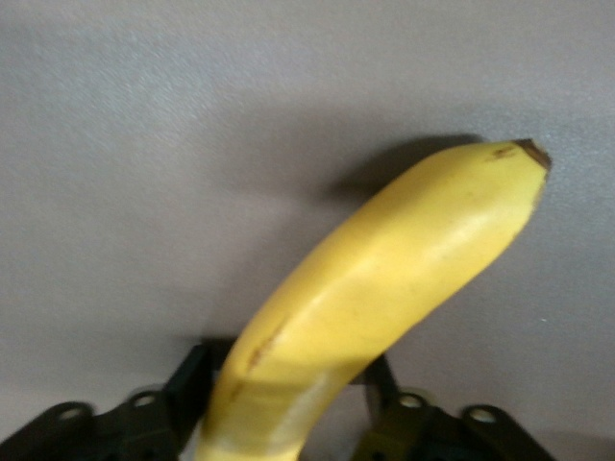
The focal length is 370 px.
### How far are the spot at pixel (x=184, y=299) and the spot at pixel (x=197, y=351) from each other? Give it in centimetres.
2.2 cm.

### Depth to the spot at pixel (x=197, y=351), please.
[A] 31.6 cm
[B] 67.6 cm
[C] 144.4 cm
[D] 14.8 cm
D

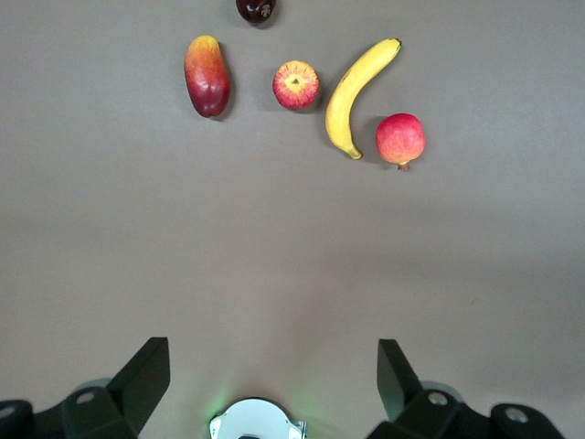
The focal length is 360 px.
### How far are the spot at pixel (x=55, y=80) and the spot at pixel (x=551, y=358) from each other?
[A] 104.0 cm
[B] 215.6 cm
[C] 446.9 cm
A

### Depth to the spot at pixel (x=186, y=263), please.
[A] 66.7 cm
[B] 32.4 cm
A

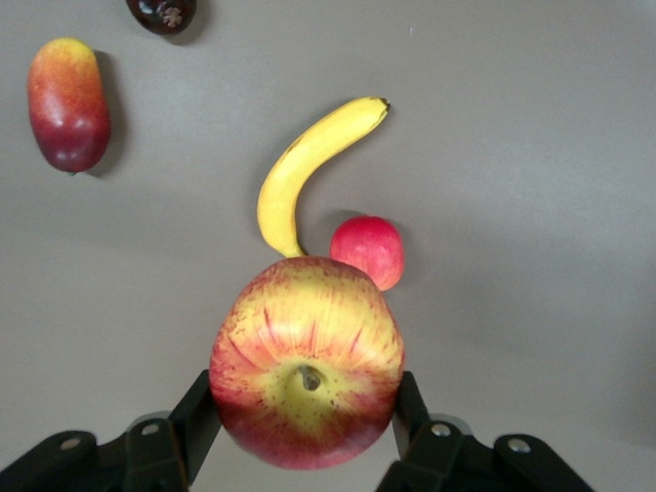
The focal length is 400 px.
### How far are the spot at pixel (x=345, y=46) and the spot at pixel (x=231, y=264) from each other?
[A] 25.8 cm
[B] 103.6 cm
[C] 51.7 cm
A

### Depth to the spot at pixel (x=610, y=115), please.
[A] 40.7 cm
[B] 23.8 cm
[C] 69.6 cm
[D] 118.9 cm
A

